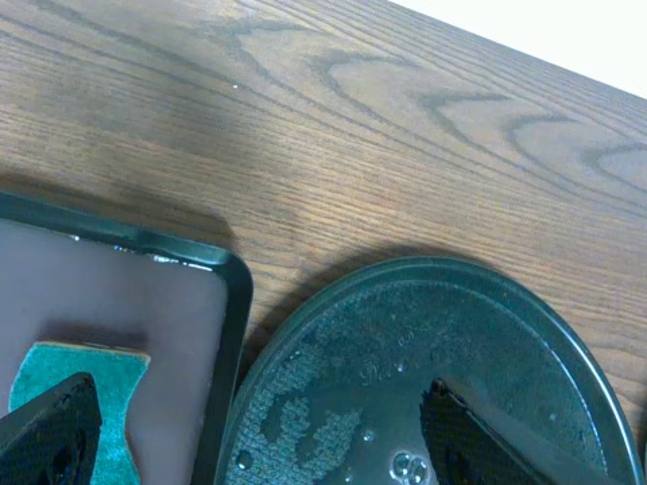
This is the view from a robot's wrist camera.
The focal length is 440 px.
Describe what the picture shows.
A black gripper is over a wooden surface holding a dark-rimmed rectangular tray with a teal sponge-like piece in it, next to a round dark green container with bubbles and water in it.

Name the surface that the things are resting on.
A wood-grain tabletop

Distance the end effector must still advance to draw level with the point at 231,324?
~6.8 inches.

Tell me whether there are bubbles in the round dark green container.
Yes, there are bubbles in the round container.

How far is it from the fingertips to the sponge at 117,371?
~7.3 inches.

